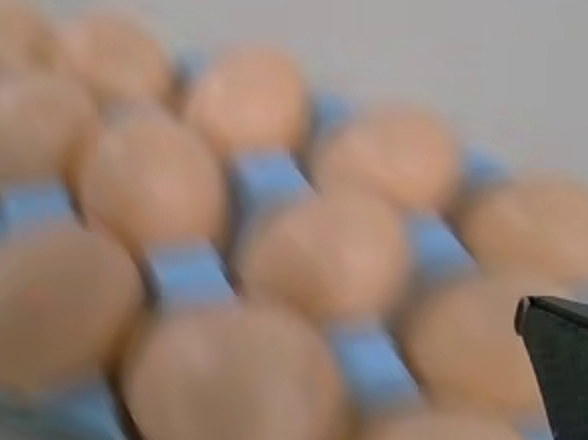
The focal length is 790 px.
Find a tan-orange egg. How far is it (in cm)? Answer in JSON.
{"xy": [327, 255], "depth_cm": 20.9}
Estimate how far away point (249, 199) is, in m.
0.24
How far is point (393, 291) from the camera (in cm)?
21.3
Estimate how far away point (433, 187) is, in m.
0.24
